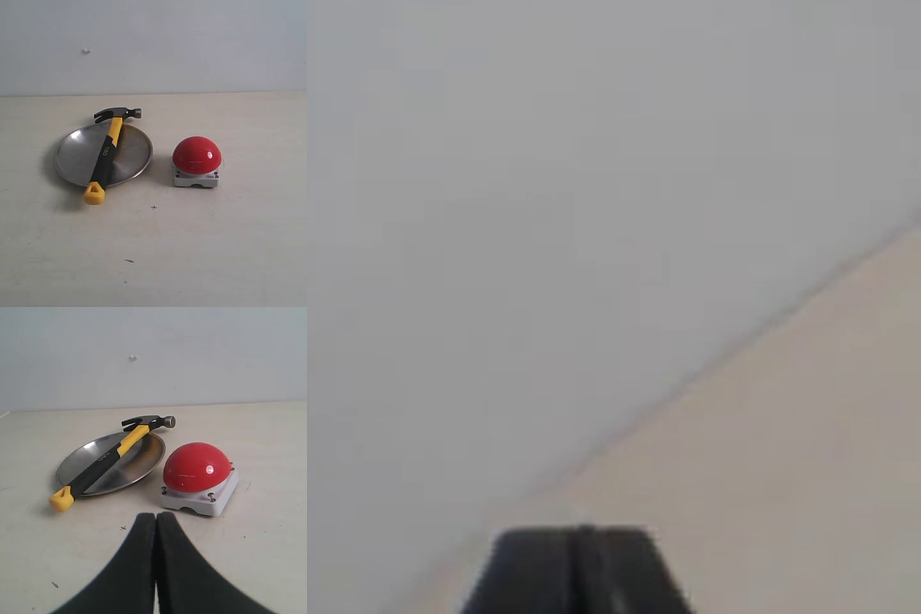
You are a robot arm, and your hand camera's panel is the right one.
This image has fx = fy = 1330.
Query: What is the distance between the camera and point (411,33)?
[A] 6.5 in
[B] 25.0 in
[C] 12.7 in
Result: B
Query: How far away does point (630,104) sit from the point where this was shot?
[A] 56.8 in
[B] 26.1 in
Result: B
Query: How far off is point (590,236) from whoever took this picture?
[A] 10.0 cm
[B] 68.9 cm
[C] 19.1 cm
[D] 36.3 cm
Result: B
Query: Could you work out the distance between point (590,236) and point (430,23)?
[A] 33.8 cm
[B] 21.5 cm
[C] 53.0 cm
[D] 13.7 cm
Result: D
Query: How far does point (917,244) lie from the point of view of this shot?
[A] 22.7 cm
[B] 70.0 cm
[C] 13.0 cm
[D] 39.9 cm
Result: B
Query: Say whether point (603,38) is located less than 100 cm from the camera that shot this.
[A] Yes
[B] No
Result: A
